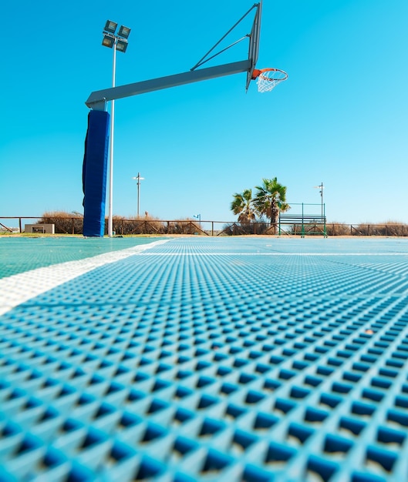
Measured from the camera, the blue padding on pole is 4.88 m away.
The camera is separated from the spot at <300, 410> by 1.50 m.
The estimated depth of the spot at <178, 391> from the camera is 1.53 m.
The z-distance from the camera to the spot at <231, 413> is 1.50 m.
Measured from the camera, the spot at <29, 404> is 1.51 m away.
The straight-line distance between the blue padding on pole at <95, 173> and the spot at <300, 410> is 4.17 m.
